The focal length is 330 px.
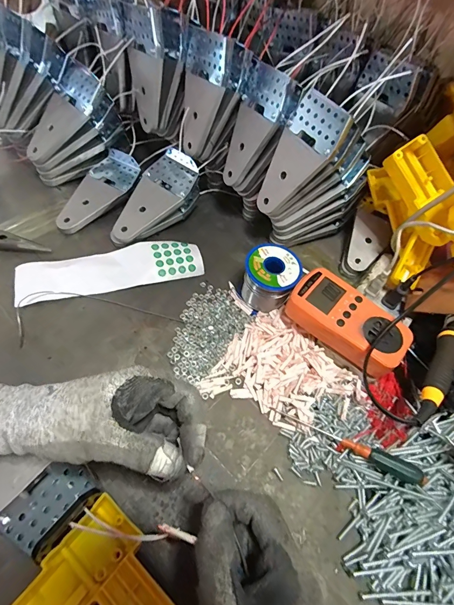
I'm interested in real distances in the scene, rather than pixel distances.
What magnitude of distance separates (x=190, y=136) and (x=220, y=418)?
35.5 cm

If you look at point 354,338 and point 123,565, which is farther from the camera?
point 354,338

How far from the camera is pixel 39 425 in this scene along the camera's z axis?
0.21m

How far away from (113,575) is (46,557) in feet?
0.17

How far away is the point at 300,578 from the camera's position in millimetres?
178

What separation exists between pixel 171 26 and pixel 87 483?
0.50 m

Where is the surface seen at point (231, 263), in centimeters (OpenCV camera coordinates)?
(0.6, -5.3, 45.1)

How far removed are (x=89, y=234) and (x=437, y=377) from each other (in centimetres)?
43.5

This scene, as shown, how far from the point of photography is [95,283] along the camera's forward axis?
0.40 meters

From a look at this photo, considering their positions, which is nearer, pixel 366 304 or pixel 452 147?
pixel 366 304

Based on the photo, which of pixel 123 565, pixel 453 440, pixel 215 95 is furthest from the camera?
pixel 215 95

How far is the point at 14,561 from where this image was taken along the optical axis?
262 millimetres

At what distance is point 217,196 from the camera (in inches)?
20.61

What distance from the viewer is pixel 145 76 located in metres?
0.42

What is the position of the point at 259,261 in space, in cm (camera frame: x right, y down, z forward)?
(3.7, -4.7, 38.0)

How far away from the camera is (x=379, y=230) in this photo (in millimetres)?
470

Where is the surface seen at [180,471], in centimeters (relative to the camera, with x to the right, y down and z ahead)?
(-3.1, 11.4, 22.4)

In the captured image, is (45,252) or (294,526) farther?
(45,252)

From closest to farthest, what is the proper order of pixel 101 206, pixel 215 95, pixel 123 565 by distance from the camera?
pixel 123 565
pixel 215 95
pixel 101 206

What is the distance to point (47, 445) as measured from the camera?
20.5 centimetres

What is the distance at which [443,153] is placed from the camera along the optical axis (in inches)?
16.78

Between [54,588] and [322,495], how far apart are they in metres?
0.23
